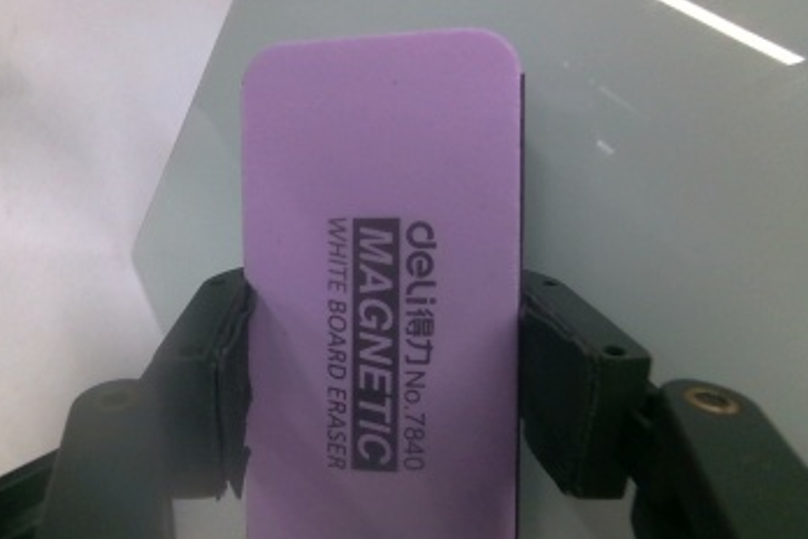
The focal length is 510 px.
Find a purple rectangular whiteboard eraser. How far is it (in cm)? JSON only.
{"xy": [381, 115], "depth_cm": 8.3}
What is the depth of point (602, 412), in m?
0.067
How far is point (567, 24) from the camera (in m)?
0.107
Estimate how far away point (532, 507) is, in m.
0.094
